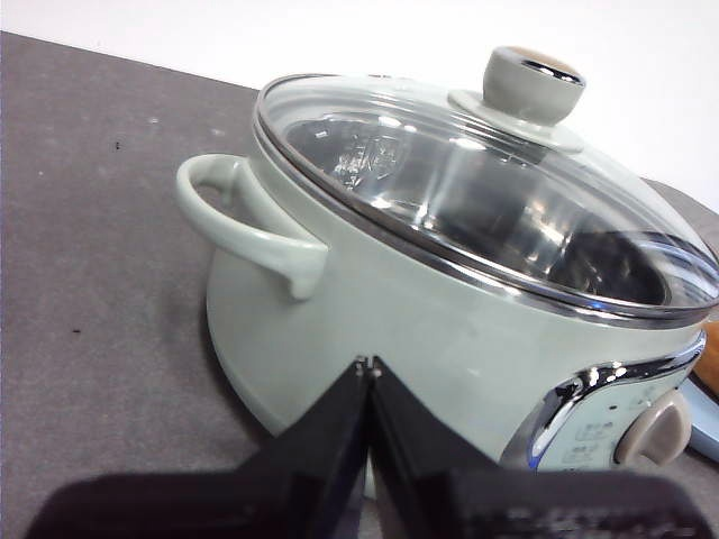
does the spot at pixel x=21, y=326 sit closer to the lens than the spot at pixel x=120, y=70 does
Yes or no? yes
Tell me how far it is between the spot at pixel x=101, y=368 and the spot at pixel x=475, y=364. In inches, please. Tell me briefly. Best guess: 7.3 in.
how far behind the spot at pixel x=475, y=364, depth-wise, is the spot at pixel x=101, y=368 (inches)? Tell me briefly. By about 2.8 in.
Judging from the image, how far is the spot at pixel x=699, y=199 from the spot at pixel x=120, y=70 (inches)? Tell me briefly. approx 37.9 in
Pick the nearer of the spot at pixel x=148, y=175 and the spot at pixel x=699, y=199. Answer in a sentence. It looks like the spot at pixel x=148, y=175 is nearer.
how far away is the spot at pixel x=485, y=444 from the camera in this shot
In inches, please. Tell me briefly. Roughly 7.8 in from the viewpoint.
